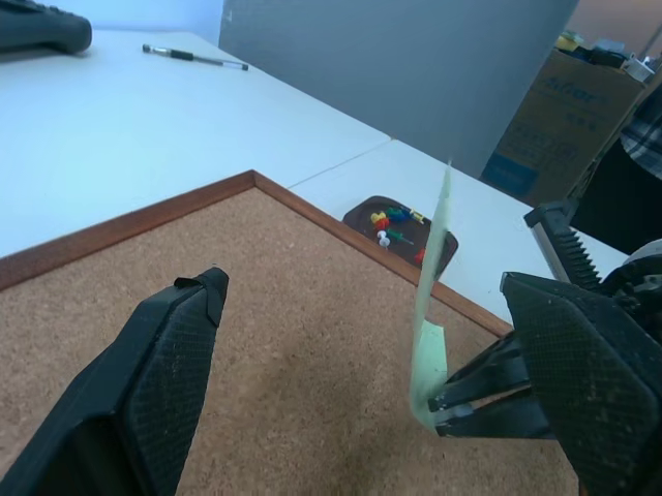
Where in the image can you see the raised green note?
(429,279)

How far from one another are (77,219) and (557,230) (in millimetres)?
251

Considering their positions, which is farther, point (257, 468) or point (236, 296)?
point (236, 296)

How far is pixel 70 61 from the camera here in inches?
17.01

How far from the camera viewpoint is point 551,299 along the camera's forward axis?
3.24 inches

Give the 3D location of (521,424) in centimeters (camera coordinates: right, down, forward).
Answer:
(5.2, 4.7, 11.2)

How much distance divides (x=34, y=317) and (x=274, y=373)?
0.345 ft

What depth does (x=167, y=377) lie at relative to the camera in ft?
0.23

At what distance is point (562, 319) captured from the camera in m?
0.08

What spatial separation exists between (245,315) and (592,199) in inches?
36.70

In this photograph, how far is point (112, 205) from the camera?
26.1 centimetres

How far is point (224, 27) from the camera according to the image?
2.447 feet

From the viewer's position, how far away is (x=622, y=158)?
823mm

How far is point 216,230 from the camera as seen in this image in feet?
0.85

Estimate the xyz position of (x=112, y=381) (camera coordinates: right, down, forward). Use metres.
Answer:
(-0.032, 0.019, 0.060)

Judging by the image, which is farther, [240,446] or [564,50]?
[564,50]

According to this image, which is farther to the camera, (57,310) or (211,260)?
(211,260)

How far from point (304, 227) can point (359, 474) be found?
0.17 m
